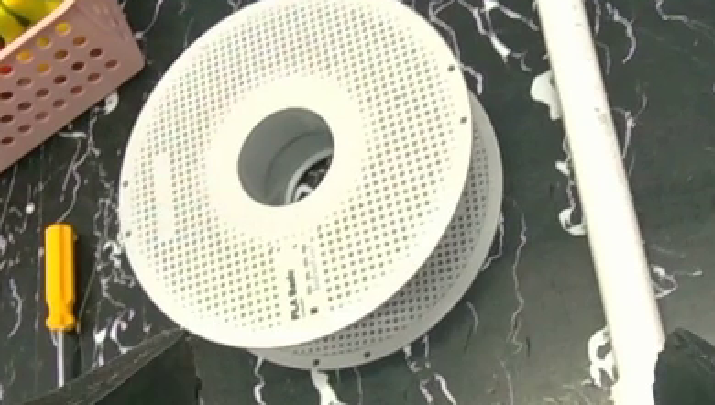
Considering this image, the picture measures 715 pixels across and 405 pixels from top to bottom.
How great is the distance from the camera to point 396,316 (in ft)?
1.389

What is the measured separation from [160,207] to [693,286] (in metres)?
0.277

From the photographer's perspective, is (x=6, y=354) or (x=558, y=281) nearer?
(x=558, y=281)

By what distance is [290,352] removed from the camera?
0.442 meters

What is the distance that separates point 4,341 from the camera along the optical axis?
53.0 centimetres

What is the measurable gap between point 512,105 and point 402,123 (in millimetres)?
86

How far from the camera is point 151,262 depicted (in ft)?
1.384

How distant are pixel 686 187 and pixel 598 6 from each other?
0.122m

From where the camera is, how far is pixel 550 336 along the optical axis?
15.46 inches

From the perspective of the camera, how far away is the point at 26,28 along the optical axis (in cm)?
51.2

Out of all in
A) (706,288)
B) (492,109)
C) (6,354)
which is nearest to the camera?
(706,288)

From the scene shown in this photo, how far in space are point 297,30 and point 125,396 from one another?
34.5cm

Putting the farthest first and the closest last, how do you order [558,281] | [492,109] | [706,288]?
1. [492,109]
2. [558,281]
3. [706,288]

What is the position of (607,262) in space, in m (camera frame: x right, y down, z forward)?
(0.120, 0.029, 0.370)

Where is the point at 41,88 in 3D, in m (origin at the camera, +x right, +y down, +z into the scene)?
(-0.202, -0.072, 0.537)

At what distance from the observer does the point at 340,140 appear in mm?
404

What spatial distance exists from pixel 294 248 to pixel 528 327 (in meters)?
0.125

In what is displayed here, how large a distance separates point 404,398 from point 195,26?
301mm

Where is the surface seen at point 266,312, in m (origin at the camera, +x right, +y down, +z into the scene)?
(-0.042, 0.053, 0.385)

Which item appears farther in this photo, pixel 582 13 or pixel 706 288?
pixel 582 13

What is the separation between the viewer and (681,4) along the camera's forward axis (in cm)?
42.8

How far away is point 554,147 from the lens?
0.428 metres
